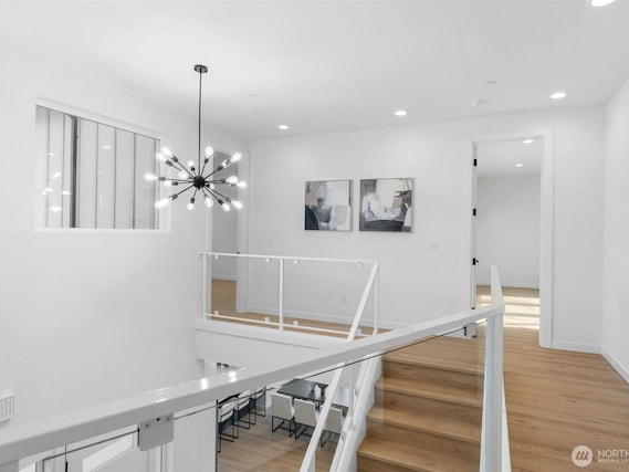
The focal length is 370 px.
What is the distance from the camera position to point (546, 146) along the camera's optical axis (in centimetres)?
420

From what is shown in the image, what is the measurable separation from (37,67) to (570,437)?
487 centimetres

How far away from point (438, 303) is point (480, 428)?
282 cm

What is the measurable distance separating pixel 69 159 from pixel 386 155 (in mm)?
3635

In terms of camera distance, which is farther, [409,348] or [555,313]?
[555,313]

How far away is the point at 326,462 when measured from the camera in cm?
150

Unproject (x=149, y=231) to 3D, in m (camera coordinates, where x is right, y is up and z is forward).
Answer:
(-1.86, 0.05, 4.26)

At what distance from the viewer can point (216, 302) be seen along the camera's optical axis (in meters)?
6.41

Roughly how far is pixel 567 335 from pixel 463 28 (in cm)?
346

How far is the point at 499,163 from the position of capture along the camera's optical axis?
744 centimetres

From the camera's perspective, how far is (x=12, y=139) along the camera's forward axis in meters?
3.01

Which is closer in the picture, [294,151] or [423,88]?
[423,88]

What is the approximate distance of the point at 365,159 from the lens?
17.0 feet

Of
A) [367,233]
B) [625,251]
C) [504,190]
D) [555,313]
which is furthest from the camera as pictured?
[504,190]

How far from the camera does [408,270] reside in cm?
491

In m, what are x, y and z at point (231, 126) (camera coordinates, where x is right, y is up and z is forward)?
(-1.14, 1.51, 5.18)

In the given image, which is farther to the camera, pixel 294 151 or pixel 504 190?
pixel 504 190

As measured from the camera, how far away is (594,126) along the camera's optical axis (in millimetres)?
4025

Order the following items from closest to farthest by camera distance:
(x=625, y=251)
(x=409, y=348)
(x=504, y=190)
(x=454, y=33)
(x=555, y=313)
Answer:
(x=409, y=348)
(x=454, y=33)
(x=625, y=251)
(x=555, y=313)
(x=504, y=190)

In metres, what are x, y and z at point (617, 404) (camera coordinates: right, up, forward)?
(2.28, -1.26, 2.78)

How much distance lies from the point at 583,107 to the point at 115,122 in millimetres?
5014

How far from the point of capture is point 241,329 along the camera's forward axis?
15.2 ft

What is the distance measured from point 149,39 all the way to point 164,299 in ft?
9.12
